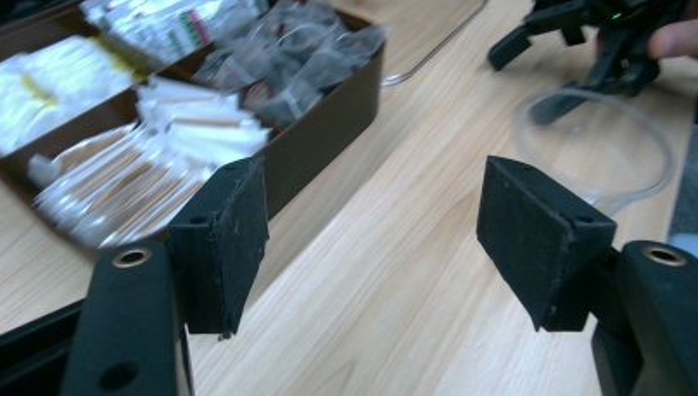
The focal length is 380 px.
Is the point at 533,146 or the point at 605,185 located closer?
the point at 605,185

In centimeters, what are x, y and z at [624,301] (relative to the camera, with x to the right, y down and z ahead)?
(4.9, 1.8, 6.6)

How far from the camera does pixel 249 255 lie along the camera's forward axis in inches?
3.77

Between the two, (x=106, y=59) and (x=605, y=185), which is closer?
(x=605, y=185)

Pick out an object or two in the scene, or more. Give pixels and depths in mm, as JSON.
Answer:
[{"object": "cup", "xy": [595, 149], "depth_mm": 299}]

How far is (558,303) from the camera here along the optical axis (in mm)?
79

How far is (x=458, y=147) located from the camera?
0.299 meters

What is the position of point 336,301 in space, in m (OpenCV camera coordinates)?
(-0.008, 0.061, 0.221)

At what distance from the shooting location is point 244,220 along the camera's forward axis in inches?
3.62

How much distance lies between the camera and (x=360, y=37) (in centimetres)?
28.2

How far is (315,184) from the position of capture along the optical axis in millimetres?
275

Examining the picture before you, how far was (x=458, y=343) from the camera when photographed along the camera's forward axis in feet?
0.681

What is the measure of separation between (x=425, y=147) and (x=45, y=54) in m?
0.316

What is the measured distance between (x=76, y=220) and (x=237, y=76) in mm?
128

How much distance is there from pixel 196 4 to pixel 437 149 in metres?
0.235

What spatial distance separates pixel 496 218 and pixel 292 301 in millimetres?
151

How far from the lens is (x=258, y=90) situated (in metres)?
0.248

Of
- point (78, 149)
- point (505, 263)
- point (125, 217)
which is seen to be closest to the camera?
point (505, 263)
